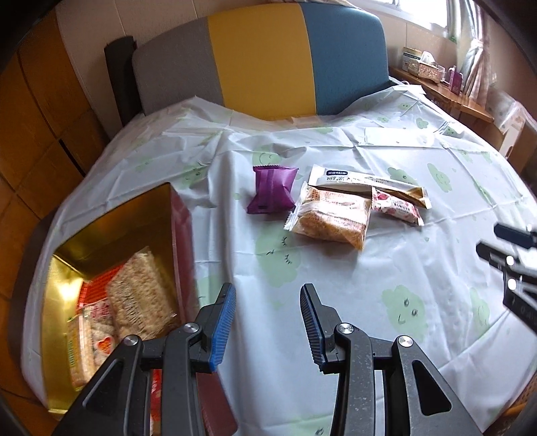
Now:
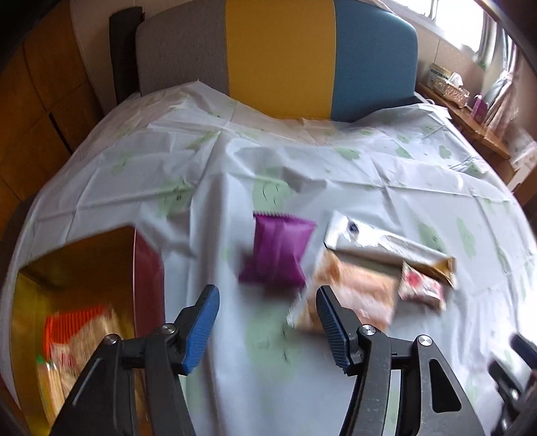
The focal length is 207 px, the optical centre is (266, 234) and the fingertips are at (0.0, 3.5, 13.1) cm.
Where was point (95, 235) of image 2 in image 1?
[131, 199]
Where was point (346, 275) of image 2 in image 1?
[325, 197]
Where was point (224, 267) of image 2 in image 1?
[236, 205]
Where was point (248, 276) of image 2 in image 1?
[254, 207]
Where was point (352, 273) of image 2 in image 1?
[330, 196]
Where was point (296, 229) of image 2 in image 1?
[284, 171]
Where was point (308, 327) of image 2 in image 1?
[301, 231]
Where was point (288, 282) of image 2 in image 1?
[283, 207]
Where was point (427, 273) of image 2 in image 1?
[397, 195]
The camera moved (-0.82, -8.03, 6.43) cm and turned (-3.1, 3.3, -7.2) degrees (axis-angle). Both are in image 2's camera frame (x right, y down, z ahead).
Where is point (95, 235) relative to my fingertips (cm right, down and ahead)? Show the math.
Same point in image 1: (131, 199)
Lens distortion: too large to triangulate
Depth by eye ≈ 14.3 cm
Right of the camera ≈ -15.9 cm
Down from the camera ≈ 0.2 cm
Offset = (right, down, depth) - fingertips = (-15.9, 0.2, 14.3) - (0.0, 3.5, 13.1) = (-15.9, -3.3, 1.2) cm
Between the fingers? no
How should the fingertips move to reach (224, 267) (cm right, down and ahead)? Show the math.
Same point in image 1: (236, 205)
Lens distortion: small
Corrected for the turn = (236, 205) rotated by (3.1, -3.3, 7.2) degrees = (228, 189)
Parallax in y = 189 - 267 = -78 px
Pixels from centre = 189 - 234 = -45 px
Depth = (focal length · move down - pixels from centre · move ahead) / parallax = (207 · (-8.03) - (-45) · 6.43) / (-78) = (-1662.21 - (-289.35)) / (-78) = -1372.86 / (-78) = 17.6 cm
Right of the camera ≈ -3.7 cm
Down from the camera ≈ 2.9 cm
Offset = (right, down, depth) - fingertips = (-3.7, 2.9, 17.6) - (0.0, 3.5, 13.1) = (-3.7, -0.6, 4.5) cm
Between the fingers? no
